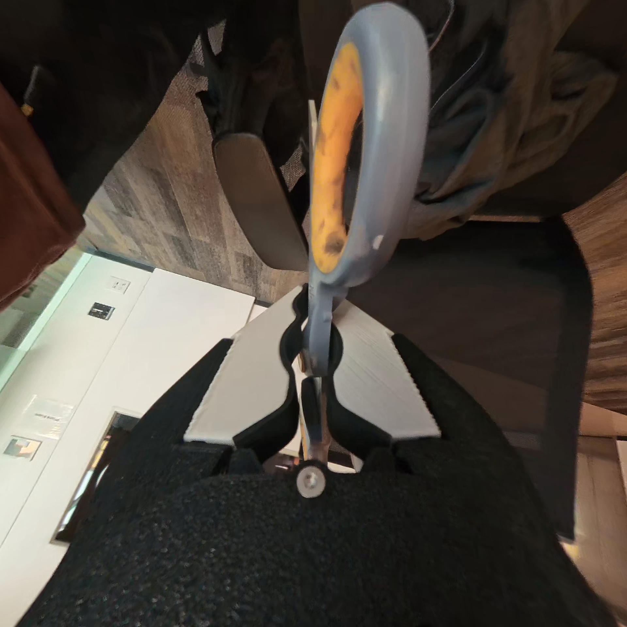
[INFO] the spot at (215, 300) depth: 2337 mm
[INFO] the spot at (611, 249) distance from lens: 1079 mm
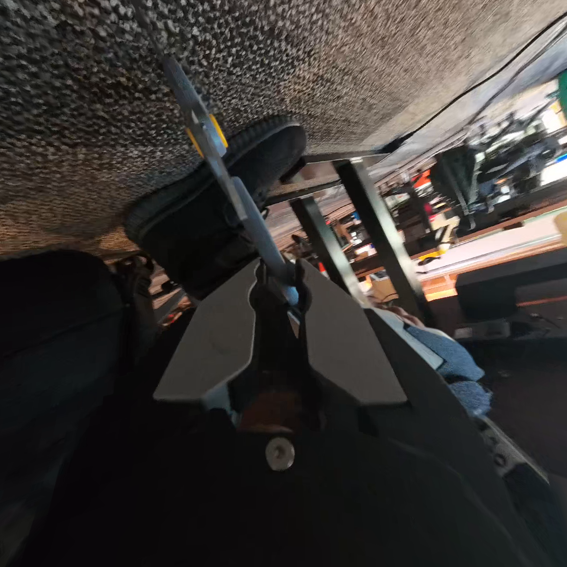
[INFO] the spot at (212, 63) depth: 196 mm
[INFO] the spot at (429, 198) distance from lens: 2998 mm
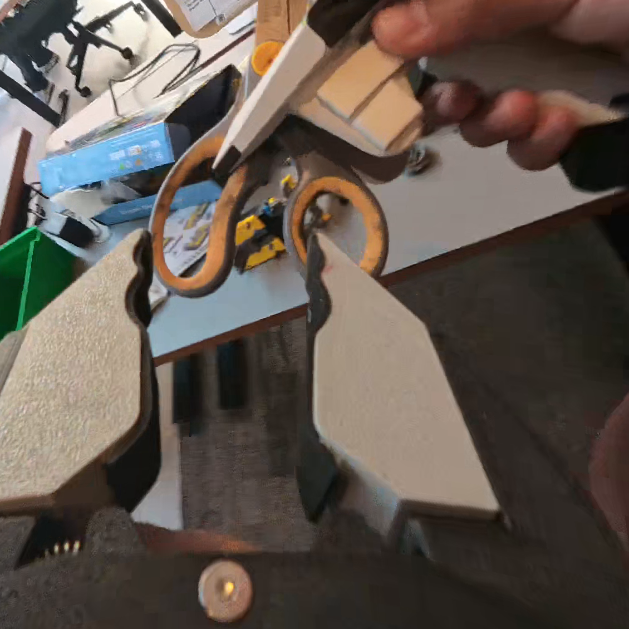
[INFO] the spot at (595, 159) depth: 186 mm
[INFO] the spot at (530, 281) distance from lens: 1145 mm
